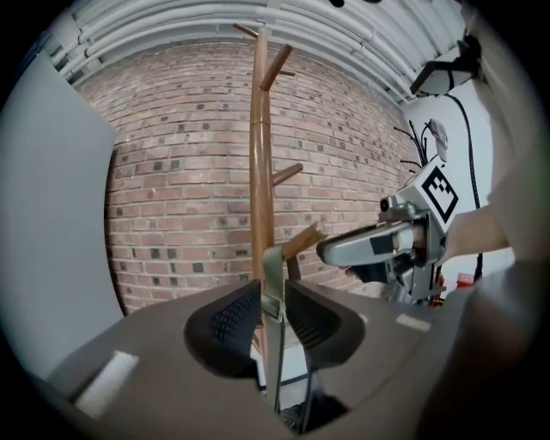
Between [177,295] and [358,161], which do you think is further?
[358,161]

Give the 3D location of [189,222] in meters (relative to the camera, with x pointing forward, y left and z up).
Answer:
(0.436, 0.318, -0.011)

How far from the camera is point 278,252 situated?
0.474 feet

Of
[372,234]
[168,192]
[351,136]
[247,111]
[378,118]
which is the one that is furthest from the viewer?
[378,118]

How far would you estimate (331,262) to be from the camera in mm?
133

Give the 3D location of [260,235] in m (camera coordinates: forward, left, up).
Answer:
(0.166, 0.017, -0.022)

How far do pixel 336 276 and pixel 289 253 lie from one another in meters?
0.629

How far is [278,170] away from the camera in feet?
1.721

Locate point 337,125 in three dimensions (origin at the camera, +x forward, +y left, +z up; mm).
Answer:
(619, -372, 558)

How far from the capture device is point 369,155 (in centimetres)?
68.9

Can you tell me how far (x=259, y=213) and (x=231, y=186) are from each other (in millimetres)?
362

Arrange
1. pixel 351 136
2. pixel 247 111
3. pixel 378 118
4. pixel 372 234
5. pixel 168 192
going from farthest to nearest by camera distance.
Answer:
pixel 378 118, pixel 351 136, pixel 247 111, pixel 168 192, pixel 372 234

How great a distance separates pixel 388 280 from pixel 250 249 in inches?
17.45

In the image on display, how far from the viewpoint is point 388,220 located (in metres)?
0.143

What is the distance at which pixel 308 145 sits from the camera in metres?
0.563

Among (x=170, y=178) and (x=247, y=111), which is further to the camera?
(x=247, y=111)

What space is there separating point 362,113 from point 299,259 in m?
1.141

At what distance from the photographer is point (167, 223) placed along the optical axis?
411 millimetres

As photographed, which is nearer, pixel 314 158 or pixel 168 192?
pixel 168 192

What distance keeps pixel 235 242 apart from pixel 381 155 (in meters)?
1.108

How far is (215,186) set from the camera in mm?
461

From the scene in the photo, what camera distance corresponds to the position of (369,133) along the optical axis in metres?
0.702

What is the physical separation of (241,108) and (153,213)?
58.8 cm
